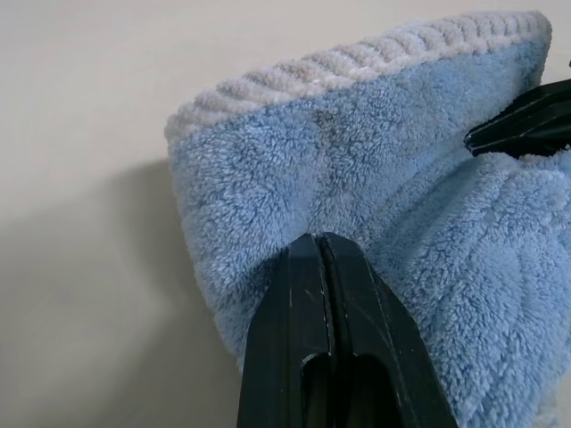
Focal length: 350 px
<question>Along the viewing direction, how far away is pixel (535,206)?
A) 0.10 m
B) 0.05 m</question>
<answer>A</answer>
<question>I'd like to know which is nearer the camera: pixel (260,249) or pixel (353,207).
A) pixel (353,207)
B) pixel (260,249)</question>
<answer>B</answer>
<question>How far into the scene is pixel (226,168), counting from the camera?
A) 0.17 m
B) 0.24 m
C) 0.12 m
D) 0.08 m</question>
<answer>D</answer>
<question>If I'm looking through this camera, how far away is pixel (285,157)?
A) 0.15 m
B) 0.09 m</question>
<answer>B</answer>
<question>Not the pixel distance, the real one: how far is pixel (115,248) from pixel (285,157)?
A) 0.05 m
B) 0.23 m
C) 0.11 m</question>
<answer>A</answer>
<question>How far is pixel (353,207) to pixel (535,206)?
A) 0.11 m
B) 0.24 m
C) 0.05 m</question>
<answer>C</answer>
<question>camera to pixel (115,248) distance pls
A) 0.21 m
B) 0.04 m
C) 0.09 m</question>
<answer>C</answer>
